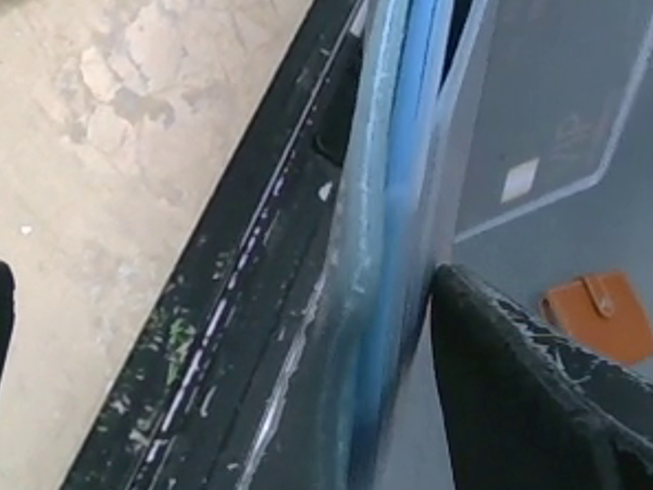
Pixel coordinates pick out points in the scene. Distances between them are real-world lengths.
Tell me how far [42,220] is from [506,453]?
0.48 meters

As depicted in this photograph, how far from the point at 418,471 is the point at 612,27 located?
0.51 metres

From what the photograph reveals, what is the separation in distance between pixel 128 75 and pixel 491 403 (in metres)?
0.54

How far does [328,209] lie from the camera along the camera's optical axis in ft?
2.17

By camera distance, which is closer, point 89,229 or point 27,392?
point 27,392

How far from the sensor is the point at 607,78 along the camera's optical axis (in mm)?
174

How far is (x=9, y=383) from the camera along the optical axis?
0.51 metres

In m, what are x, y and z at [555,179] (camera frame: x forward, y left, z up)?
(0.192, -0.050, 0.015)

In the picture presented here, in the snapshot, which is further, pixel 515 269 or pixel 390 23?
pixel 515 269

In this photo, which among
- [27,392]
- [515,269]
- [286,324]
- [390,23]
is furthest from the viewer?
[515,269]

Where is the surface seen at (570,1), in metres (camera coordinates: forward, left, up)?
(0.150, -0.043, 0.043)

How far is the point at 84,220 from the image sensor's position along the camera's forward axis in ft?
1.83

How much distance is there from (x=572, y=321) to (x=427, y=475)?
0.619ft

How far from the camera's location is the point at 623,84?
178 mm

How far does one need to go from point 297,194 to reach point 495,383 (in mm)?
545

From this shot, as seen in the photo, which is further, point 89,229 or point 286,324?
point 286,324

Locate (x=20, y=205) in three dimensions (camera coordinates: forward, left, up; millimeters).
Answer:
(540, 197, 25)

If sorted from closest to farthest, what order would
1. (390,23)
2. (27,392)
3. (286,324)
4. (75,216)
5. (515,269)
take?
(390,23), (27,392), (75,216), (286,324), (515,269)

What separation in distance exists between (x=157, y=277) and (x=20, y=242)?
9.3 cm

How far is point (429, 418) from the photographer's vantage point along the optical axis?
64.6 cm

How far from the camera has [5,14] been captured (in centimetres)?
57.2

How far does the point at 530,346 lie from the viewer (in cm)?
10.9

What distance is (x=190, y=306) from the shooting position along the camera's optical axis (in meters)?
0.58
